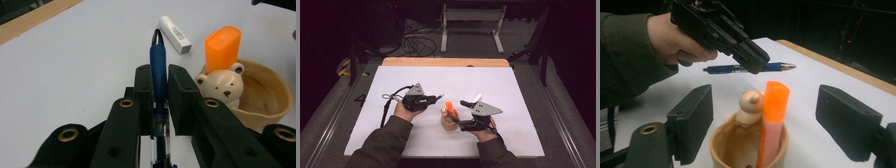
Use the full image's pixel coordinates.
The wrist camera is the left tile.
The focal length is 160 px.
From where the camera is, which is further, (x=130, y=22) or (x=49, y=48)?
(x=130, y=22)

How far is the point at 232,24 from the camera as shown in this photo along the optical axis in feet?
1.14

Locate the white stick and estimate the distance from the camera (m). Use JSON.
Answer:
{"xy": [175, 34], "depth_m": 0.284}

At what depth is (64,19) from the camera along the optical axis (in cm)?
33.6

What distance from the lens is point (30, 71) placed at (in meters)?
0.25

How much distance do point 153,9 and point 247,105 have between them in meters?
0.29

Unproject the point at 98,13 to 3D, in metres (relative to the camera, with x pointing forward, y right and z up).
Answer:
(0.356, -0.109, 0.154)

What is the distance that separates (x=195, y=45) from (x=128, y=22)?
0.14m

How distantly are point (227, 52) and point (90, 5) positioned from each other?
1.174 ft

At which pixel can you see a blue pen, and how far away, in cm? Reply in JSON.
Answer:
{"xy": [159, 63], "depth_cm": 9.9}

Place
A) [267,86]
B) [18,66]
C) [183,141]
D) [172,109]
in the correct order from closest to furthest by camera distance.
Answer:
[172,109], [267,86], [183,141], [18,66]

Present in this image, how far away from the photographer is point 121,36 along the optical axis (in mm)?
309

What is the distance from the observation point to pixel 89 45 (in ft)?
0.95

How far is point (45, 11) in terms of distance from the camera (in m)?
0.39

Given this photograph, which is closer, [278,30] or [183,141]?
[183,141]

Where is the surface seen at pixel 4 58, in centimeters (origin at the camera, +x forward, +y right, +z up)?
(26.1, -23.3, 4.2)

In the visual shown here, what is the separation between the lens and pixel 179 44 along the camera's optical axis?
0.27 meters

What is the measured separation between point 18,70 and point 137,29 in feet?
0.70

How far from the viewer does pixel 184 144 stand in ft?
0.61
